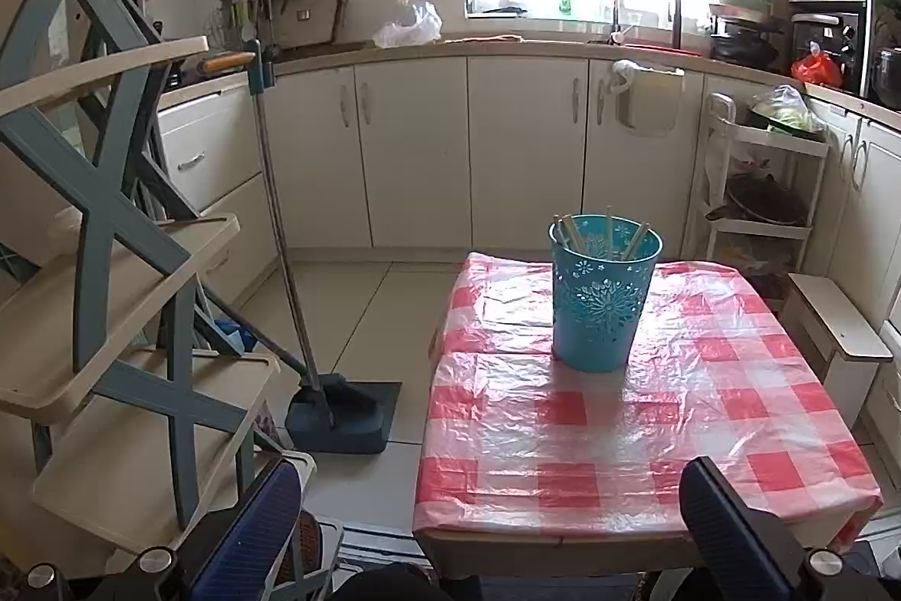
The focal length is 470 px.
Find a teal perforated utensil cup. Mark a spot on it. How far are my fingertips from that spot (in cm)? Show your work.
Where the fingertips would meet: at (486, 451), depth ~ 13.1 cm
Teal perforated utensil cup: at (603, 300), depth ~ 49.6 cm
Forward = object depth - fingertip depth = 49.6 - 13.1 = 36.5 cm
Right of the fingertips ~ 12.5 cm
Down from the fingertips ~ -6.5 cm
Straight-line distance = sqrt(forward**2 + right**2 + down**2) = sqrt(36.5**2 + 12.5**2 + (-6.5)**2) = 39.1 cm
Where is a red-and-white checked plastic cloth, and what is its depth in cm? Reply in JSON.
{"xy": [643, 429], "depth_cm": 48.2}
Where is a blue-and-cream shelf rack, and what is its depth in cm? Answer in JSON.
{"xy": [106, 289], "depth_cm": 21.4}
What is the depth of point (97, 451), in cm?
34.6
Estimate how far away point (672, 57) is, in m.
1.176
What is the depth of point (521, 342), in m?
0.608
